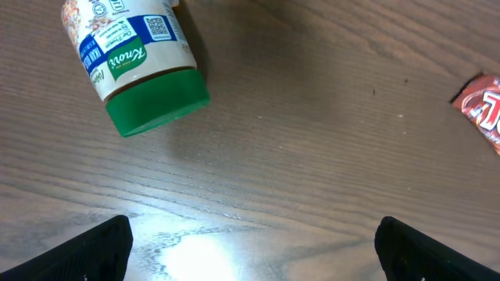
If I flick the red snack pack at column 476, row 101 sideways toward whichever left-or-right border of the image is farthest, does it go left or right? Left
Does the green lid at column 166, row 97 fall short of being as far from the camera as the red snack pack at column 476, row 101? Yes
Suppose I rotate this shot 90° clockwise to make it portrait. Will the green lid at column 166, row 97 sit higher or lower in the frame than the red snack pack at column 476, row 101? Higher
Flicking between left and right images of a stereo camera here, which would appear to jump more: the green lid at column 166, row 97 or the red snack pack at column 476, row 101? The green lid
